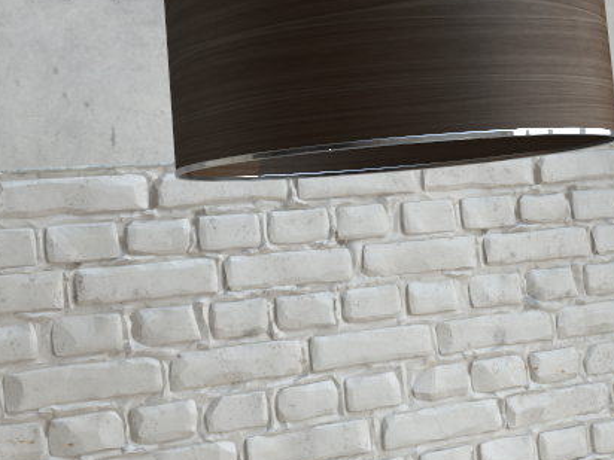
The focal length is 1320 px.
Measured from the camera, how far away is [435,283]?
254 centimetres

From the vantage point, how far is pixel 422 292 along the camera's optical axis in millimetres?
2515

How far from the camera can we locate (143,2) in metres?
2.28

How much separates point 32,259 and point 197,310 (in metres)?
0.31

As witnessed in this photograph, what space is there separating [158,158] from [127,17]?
0.25 m

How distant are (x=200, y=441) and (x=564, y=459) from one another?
0.77 m

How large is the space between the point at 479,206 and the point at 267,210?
0.45m

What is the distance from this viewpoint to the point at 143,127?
2.27 meters

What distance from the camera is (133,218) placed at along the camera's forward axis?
226 centimetres

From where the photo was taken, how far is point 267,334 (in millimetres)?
2373

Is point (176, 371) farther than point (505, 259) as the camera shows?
No

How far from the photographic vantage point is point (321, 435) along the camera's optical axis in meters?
2.40

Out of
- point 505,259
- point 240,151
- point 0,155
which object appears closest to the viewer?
point 240,151

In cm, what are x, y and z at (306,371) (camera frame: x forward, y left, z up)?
(241, 0, -25)

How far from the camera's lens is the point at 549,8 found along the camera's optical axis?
57.0 inches

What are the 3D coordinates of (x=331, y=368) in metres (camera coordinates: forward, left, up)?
(2.42, -0.04, -0.25)

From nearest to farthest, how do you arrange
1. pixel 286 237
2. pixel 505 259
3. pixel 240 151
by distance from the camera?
pixel 240 151, pixel 286 237, pixel 505 259

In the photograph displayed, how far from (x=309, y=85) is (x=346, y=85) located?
42 mm

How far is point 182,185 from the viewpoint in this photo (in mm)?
2303

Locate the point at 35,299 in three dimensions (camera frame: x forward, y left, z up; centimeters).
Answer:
(218, 44, -11)

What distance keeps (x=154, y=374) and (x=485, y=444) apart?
69 cm

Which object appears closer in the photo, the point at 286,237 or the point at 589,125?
the point at 589,125
